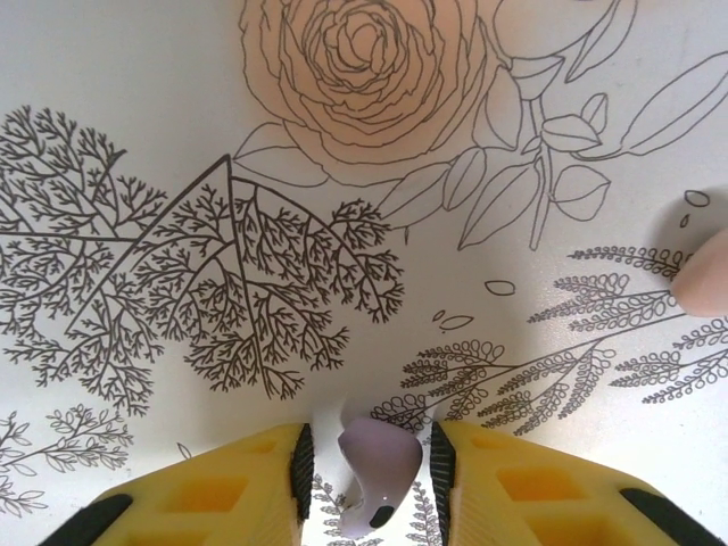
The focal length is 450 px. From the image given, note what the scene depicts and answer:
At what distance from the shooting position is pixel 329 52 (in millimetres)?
67

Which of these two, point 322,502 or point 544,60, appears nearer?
point 544,60

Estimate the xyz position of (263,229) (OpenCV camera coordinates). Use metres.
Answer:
(-0.018, -0.008, 0.078)

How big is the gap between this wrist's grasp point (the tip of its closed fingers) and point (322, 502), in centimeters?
2.1

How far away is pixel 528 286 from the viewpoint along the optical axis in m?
0.079

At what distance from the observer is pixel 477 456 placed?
73 mm

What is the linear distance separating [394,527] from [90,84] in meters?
0.107

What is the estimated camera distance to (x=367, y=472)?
0.292 feet

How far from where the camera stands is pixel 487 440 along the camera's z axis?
7.9 centimetres

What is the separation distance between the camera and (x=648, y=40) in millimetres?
65

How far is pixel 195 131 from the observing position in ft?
0.238

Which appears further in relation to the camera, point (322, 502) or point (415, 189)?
point (322, 502)

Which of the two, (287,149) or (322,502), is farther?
(322,502)

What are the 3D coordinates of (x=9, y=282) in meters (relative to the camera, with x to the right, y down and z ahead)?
(-0.068, 0.002, 0.084)

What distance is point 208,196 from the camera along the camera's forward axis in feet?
0.250

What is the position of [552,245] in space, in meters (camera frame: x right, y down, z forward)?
(0.032, -0.005, 0.076)

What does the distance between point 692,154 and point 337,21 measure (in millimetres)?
59

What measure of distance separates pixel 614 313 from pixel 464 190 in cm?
3.6

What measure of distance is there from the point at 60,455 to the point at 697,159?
138 millimetres

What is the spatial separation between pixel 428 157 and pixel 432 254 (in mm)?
17

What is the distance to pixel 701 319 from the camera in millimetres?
80

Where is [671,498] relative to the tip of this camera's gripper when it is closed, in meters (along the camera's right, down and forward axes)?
(0.065, 0.013, 0.002)

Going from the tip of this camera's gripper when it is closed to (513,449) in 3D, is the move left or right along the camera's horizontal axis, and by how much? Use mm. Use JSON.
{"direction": "right", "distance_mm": 24}

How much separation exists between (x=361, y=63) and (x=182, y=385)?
7.0cm
